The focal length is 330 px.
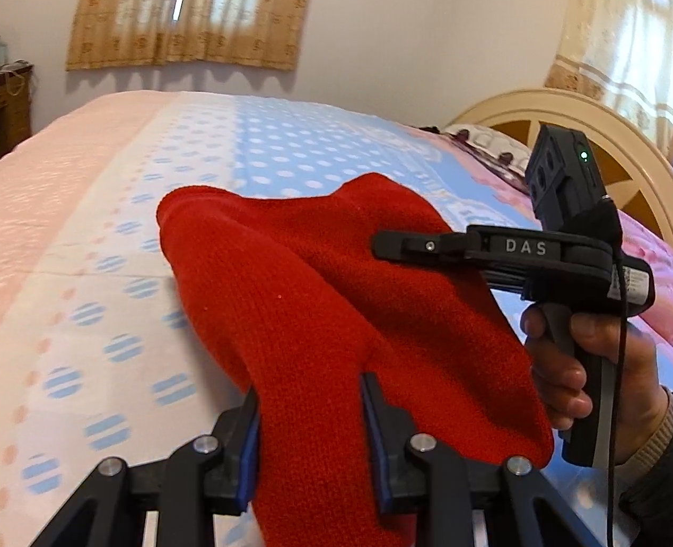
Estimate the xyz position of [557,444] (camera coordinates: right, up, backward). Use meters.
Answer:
(0.218, -0.157, -0.226)

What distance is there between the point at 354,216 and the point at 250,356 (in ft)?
0.443

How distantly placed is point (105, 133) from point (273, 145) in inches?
15.37

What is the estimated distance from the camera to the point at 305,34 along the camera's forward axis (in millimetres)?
1666

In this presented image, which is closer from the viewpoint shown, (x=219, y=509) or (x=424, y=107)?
(x=219, y=509)

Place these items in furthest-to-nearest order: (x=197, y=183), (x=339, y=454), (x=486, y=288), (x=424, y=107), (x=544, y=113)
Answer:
(x=424, y=107)
(x=544, y=113)
(x=197, y=183)
(x=486, y=288)
(x=339, y=454)

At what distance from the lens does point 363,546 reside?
0.068 m

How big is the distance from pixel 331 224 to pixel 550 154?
15.9 centimetres

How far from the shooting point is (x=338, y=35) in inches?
67.72

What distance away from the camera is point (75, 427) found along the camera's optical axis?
138 mm

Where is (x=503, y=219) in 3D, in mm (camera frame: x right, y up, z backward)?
(397, 133, -693)

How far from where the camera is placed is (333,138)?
806mm

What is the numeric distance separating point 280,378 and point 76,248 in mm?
311

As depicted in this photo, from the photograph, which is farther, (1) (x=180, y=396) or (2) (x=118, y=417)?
(1) (x=180, y=396)

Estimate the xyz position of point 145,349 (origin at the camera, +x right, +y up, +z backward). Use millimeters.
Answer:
(-142, -55, -207)

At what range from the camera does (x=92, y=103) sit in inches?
30.60

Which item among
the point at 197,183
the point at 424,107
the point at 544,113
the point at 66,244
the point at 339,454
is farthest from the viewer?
the point at 424,107

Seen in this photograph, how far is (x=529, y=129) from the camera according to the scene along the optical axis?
4.225 ft

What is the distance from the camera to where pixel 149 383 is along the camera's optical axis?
0.613 feet

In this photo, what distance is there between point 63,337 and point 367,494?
24.8 centimetres

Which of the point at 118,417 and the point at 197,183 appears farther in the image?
the point at 197,183

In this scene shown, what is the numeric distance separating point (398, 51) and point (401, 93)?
331 mm

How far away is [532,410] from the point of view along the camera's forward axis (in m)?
0.150
